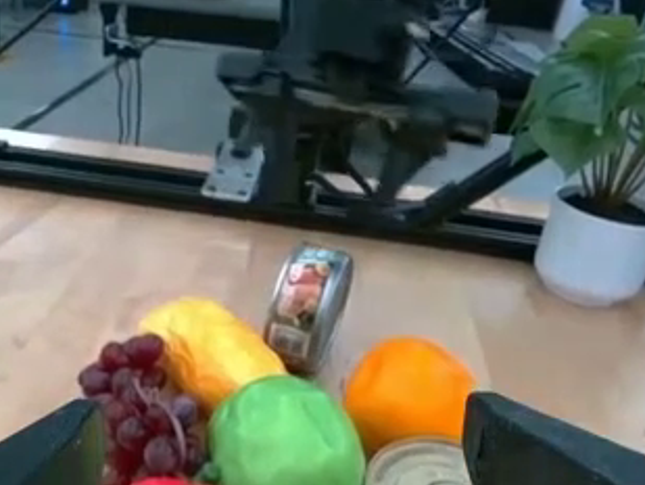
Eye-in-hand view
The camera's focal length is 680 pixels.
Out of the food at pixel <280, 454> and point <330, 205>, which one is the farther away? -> point <330, 205>
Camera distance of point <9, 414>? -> 37.4 cm
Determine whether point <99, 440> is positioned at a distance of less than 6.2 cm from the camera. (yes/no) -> no
